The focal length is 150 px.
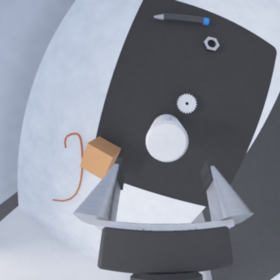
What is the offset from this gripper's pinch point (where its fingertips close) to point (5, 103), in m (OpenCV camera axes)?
(-0.492, -0.146, 0.246)

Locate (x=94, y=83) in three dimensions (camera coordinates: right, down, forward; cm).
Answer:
(-11.3, -13.6, 34.7)

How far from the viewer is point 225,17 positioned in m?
0.25

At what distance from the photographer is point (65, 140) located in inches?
15.41

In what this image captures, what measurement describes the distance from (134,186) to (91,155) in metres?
0.15

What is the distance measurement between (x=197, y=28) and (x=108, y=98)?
0.27 meters

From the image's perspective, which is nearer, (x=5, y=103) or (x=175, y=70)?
(x=175, y=70)

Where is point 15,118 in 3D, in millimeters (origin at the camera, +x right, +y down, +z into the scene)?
(-492, -81, 463)

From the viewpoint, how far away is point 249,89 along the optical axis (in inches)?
11.33

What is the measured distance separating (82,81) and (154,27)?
21.8cm

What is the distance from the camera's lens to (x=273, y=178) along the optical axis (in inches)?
43.78

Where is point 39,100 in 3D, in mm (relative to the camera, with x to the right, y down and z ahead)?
(-303, -115, 383)

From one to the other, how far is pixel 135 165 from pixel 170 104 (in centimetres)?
17.0

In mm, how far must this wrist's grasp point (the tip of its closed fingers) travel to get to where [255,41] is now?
395

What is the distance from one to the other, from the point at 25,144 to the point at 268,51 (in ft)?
2.57

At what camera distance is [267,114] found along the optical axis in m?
0.29

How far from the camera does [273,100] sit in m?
0.28

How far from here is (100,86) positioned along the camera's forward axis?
0.35 meters

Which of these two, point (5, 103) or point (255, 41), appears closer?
point (255, 41)

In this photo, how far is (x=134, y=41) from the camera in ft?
1.00

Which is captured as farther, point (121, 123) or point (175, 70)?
point (121, 123)

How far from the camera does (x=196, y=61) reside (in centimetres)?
29.6

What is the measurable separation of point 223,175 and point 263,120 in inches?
7.10

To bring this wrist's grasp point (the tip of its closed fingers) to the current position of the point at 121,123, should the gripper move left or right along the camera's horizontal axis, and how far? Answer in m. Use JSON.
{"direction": "left", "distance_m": 0.067}
